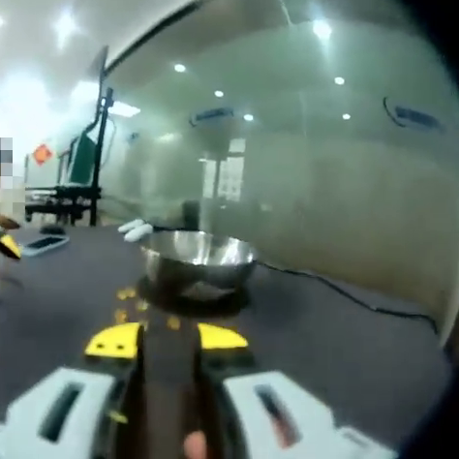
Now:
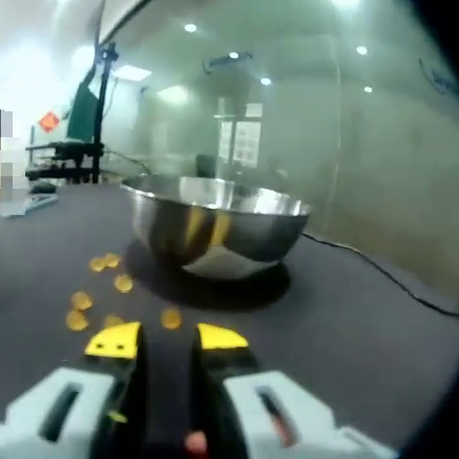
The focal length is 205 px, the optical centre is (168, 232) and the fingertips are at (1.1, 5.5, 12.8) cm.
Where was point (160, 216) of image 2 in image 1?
[163, 267]
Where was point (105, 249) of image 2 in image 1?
[122, 283]
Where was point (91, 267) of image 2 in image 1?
[118, 297]
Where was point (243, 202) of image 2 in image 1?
[217, 252]
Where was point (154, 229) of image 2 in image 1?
[159, 274]
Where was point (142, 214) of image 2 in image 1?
[152, 266]
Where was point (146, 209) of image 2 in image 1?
[155, 263]
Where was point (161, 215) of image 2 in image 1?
[163, 266]
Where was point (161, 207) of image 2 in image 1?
[163, 262]
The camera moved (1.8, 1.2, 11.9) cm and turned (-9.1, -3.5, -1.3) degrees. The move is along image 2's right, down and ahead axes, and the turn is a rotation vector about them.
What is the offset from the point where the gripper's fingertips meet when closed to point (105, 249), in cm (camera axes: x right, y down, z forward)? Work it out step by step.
Match in image 1: (122, 283)
Lens distortion: small
Corrected for the turn = (122, 283) rotated by (9.1, 3.5, 1.3) degrees = (135, 248)
Shift in x = 135 − 105 = 30 px
Pixels from centre = 135 − 168 = -33 px
Depth = (focal length × move right − pixels from centre × move ahead) ÷ shift = (205 × 1.8 − (-33) × 11.9) ÷ 30 = (369 − (-392.7)) ÷ 30 = 761.7 ÷ 30 = 25.4 cm
Right of the camera ≈ -8.1 cm
Down from the camera ≈ 2.2 cm
From the fingertips = (right, down, depth) − fingertips = (-8.1, 2.2, 25.4) − (1.1, 5.5, 12.8) = (-9.2, -3.3, 12.6) cm
Is that point where the fingertips would close? no
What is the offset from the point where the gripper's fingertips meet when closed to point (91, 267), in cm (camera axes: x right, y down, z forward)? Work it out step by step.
Match in image 1: (118, 297)
Lens distortion: small
Corrected for the turn = (118, 297) rotated by (9.1, 3.5, 1.3) degrees = (132, 261)
Shift in x = 132 − 91 = 41 px
Pixels from centre = 132 − 168 = -36 px
Depth = (focal length × move right − pixels from centre × move ahead) ÷ shift = (205 × 1.8 − (-36) × 11.9) ÷ 41 = (369 − (-428.4)) ÷ 41 = 797.4 ÷ 41 = 19.4 cm
Right of the camera ≈ -7.8 cm
Down from the camera ≈ 3.6 cm
From the fingertips = (right, down, depth) − fingertips = (-7.8, 3.6, 19.4) − (1.1, 5.5, 12.8) = (-8.9, -1.9, 6.6) cm
Is that point where the fingertips would close? no
